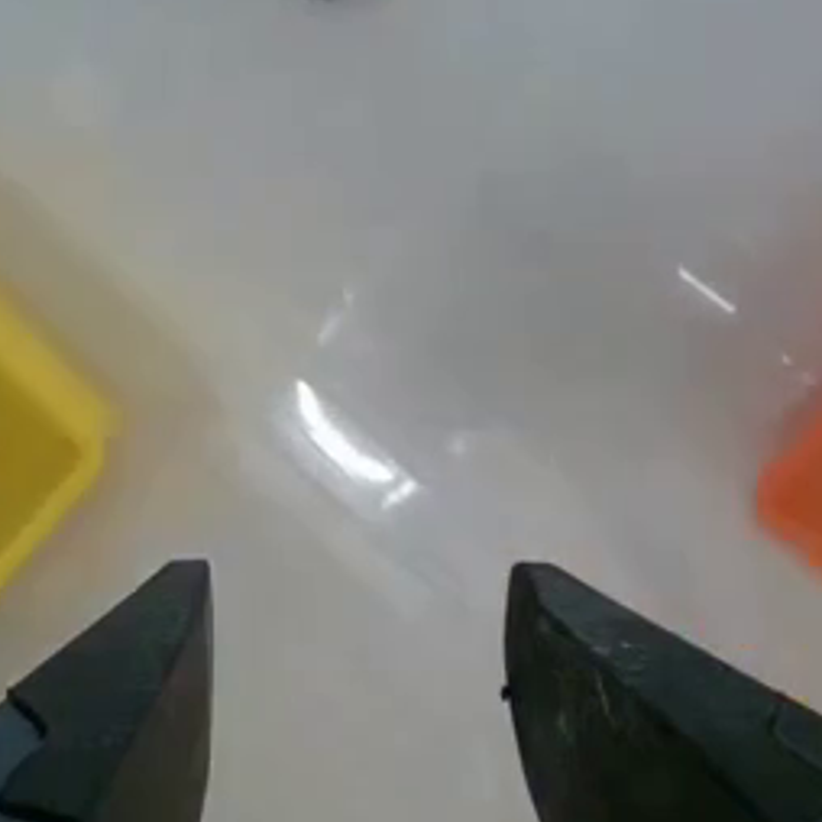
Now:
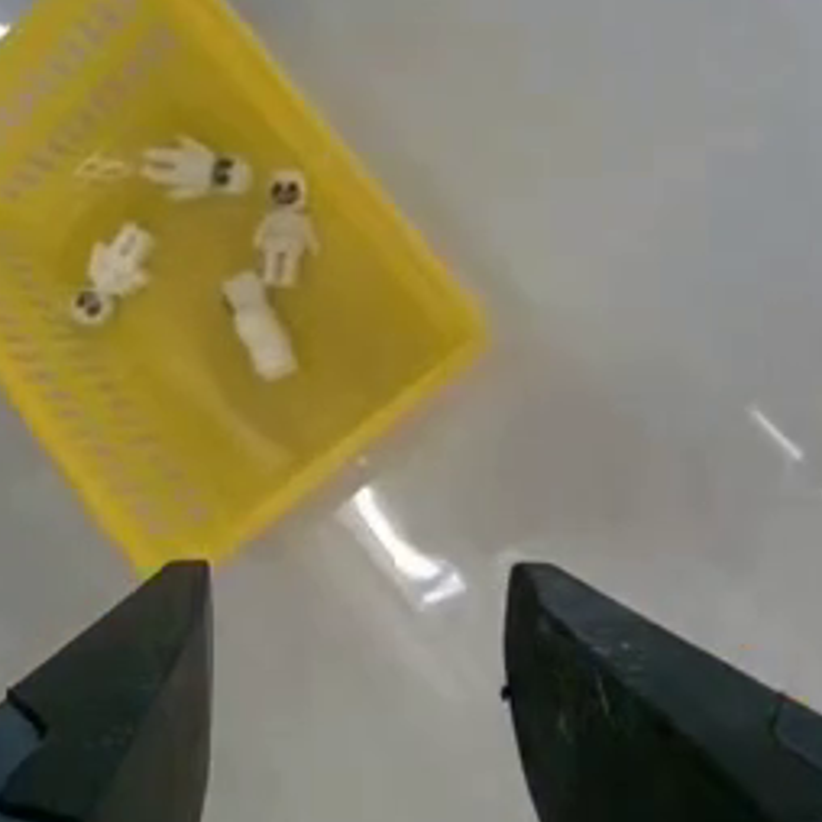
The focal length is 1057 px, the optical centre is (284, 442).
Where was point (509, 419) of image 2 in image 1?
[196, 491]
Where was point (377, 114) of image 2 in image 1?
[18, 196]
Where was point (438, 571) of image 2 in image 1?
hidden
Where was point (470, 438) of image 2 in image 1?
[163, 514]
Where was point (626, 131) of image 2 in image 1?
[260, 185]
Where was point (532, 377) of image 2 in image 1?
[210, 447]
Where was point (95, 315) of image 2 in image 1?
out of view
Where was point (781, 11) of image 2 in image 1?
[392, 41]
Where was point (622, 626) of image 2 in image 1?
on the gripper
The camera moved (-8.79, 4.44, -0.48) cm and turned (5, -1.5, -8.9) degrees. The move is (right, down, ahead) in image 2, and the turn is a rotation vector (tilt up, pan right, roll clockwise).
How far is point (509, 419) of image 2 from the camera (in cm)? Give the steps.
Match in image 1: (196, 491)
Lens distortion: small
Corrected for the turn = (196, 491) rotated by (-5, 1.5, 8.9) degrees = (209, 571)
Parallax in x = 209 - 509 = -300 px
Pixels from centre = 209 - 284 = -75 px
Depth = (focal length * move right - pixels from centre * move ahead) / parallax = (1057 * (-8.79) - (-75) * (-0.48)) / (-300) = (-9291.03 - 36) / (-300) = -9327.03 / (-300) = 31.1 cm
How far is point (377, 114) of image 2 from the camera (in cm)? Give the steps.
Match in image 1: (18, 196)
Lens distortion: small
Corrected for the turn = (18, 196) rotated by (-5, 1.5, 8.9) degrees = (85, 257)
Parallax in x = 85 - 377 = -292 px
Pixels from centre = 85 - 284 = -199 px
Depth = (focal length * move right - pixels from centre * move ahead) / parallax = (1057 * (-8.79) - (-199) * (-0.48)) / (-292) = (-9291.03 - 95.52) / (-292) = -9386.55 / (-292) = 32.1 cm
